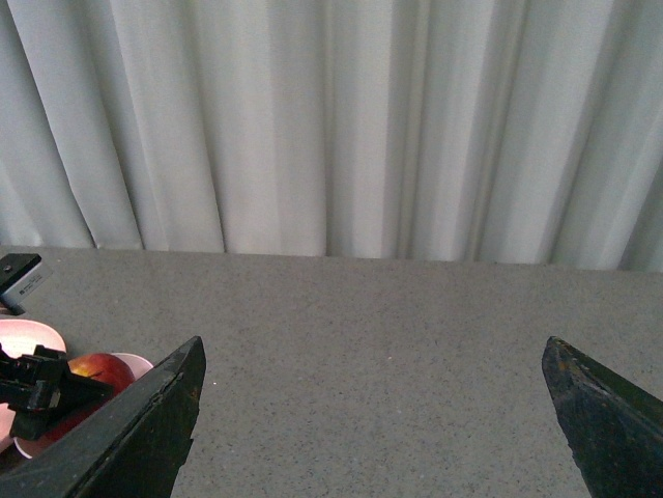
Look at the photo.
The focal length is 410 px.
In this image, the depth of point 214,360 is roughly 49.1 cm.
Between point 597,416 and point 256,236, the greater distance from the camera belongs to point 256,236.
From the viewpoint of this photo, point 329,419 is 41.9 cm away.
